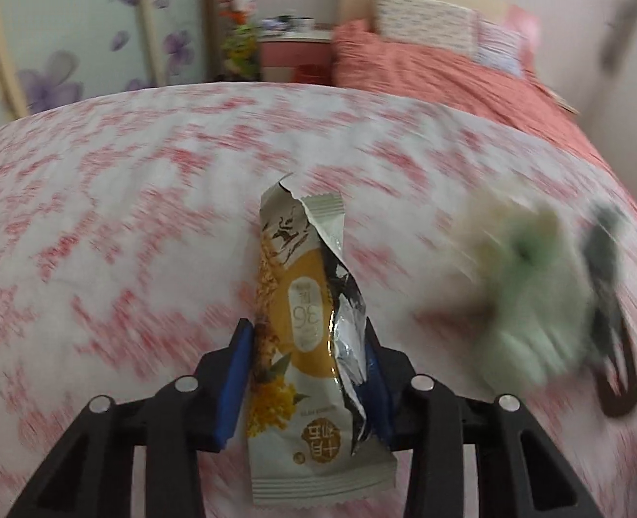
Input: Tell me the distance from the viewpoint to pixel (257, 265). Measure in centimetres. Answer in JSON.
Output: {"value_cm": 14.8}
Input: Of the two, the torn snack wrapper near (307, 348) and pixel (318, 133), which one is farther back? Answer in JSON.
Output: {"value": "pixel (318, 133)"}
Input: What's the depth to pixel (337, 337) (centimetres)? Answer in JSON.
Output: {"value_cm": 9.3}
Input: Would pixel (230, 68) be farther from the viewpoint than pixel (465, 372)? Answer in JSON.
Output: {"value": true}
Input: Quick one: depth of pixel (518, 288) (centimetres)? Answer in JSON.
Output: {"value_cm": 10.6}
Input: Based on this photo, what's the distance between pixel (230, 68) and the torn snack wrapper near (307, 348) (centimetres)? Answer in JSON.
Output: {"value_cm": 209.8}
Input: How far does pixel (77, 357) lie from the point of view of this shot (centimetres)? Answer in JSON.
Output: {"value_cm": 10.6}
